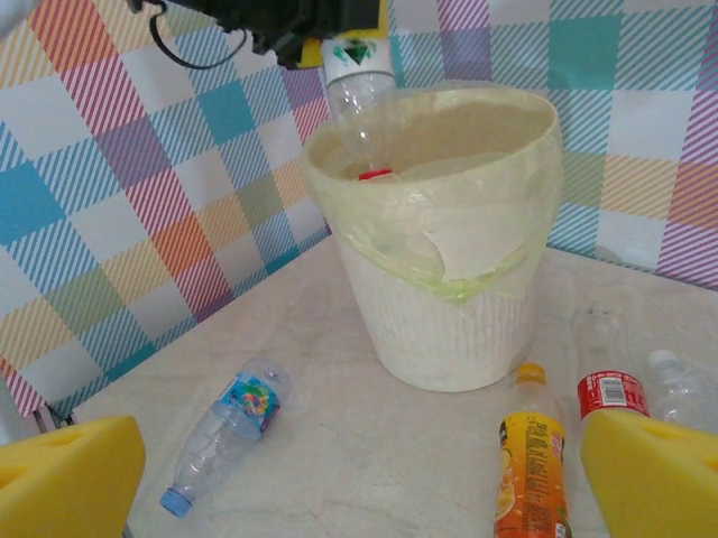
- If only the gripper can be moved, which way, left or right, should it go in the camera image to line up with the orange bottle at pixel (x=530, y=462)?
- right
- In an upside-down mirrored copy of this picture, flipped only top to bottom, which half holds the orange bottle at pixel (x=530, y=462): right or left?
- right
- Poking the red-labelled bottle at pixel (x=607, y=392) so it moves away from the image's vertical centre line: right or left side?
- left
